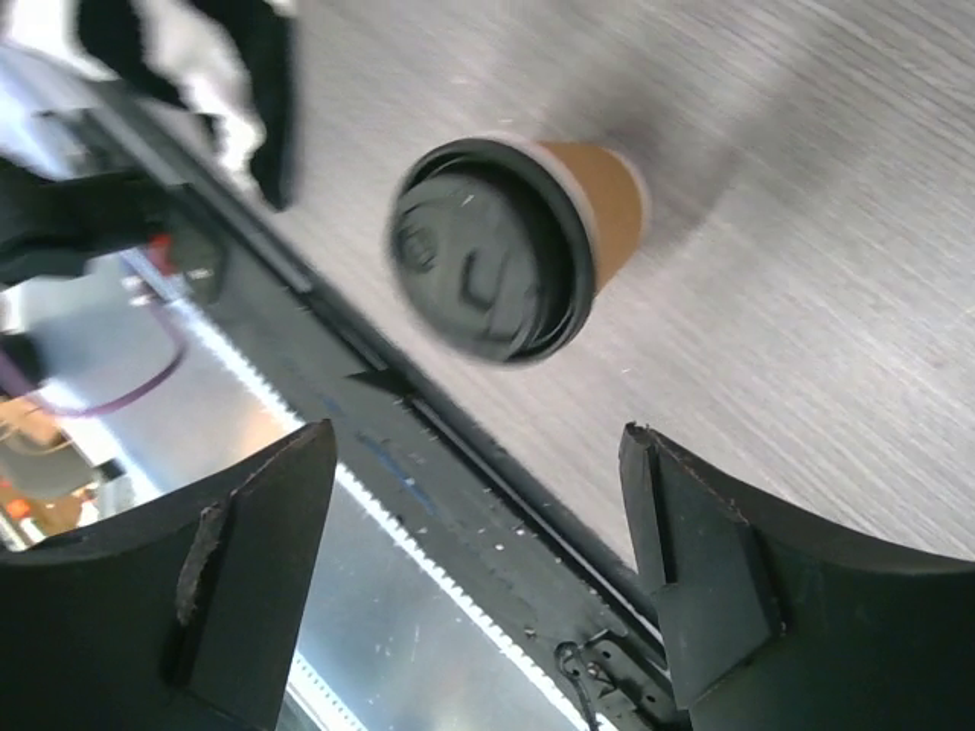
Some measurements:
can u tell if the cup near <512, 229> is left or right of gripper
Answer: right
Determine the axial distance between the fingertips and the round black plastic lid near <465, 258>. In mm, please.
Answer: 87 millimetres
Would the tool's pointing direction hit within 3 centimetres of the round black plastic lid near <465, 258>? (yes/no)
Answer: yes
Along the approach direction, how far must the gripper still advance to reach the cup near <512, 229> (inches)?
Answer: 3.2 inches
